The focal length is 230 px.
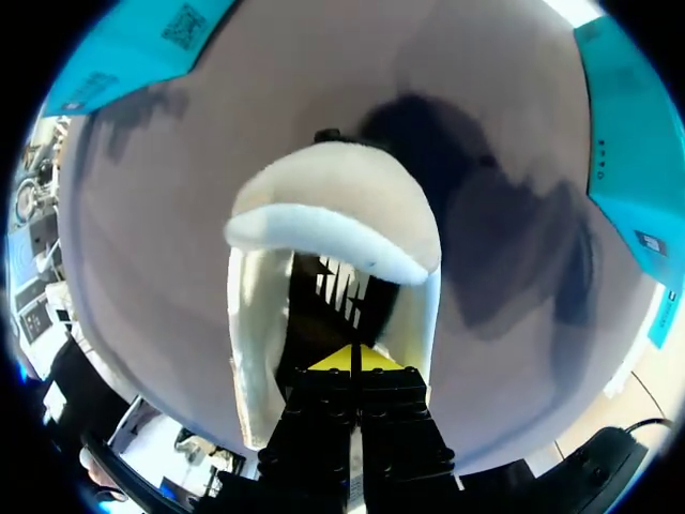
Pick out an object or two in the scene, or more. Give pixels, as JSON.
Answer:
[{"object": "raised white tongue", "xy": [339, 214]}]

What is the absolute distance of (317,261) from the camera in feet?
0.388

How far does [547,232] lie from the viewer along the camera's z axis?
0.486 ft

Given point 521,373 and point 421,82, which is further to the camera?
point 521,373

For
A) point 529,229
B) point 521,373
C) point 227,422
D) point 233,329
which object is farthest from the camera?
point 227,422

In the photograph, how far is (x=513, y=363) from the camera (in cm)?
19.6

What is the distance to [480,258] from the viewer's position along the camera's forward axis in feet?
0.518

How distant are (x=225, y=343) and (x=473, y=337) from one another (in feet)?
0.798

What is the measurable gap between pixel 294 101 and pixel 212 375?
301 millimetres

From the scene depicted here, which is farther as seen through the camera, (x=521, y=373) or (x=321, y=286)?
(x=521, y=373)

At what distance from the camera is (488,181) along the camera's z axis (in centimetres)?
13.9

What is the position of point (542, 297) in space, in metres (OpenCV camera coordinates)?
(0.185, 0.034, 0.168)

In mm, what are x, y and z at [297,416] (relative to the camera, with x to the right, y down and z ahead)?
(-20, 51, 61)

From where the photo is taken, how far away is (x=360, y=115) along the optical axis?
12.8 cm

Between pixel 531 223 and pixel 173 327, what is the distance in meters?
0.380

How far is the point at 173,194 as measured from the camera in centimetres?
14.4

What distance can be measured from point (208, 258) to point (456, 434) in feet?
1.286

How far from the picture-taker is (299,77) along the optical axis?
0.385 ft
